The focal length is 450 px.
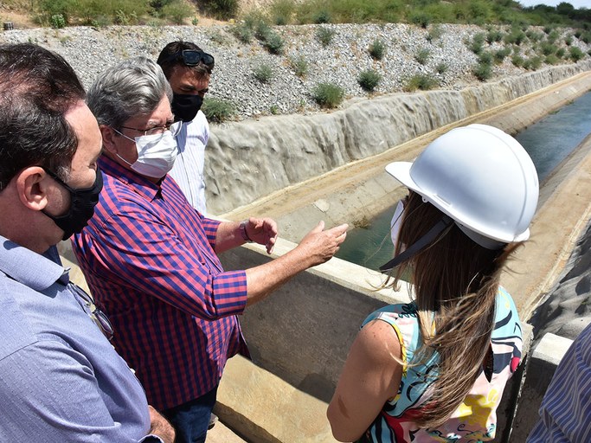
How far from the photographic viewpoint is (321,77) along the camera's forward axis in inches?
589

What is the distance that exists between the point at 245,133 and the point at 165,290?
378 inches

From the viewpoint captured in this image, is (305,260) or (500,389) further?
(305,260)

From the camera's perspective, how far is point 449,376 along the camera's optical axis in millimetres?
1280

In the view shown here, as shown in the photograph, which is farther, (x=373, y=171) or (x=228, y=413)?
(x=373, y=171)

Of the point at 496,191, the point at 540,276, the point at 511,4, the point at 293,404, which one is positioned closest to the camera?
the point at 496,191

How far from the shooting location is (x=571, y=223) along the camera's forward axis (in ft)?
33.3

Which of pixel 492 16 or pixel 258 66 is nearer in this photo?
pixel 258 66

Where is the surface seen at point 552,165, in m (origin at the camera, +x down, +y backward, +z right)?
(-2.30, -18.49, 10.57)

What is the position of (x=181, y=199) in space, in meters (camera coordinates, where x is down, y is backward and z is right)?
(-0.11, -2.30, -0.58)

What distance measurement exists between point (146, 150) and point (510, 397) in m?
2.03

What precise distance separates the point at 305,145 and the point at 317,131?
708mm

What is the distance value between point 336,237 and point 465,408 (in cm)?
93

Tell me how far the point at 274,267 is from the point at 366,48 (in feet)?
58.4

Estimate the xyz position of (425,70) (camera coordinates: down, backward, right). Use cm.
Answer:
(-645, -1930, 554)

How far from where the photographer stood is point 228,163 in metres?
10.5

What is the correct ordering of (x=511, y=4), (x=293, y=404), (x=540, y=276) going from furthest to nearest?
1. (x=511, y=4)
2. (x=540, y=276)
3. (x=293, y=404)

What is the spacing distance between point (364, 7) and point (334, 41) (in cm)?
613

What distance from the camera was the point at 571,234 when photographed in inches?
379

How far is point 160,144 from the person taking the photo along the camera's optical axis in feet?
6.94

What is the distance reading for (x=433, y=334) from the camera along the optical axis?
50.5 inches

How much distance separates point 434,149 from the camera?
144 cm

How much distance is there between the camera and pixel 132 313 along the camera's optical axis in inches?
76.1
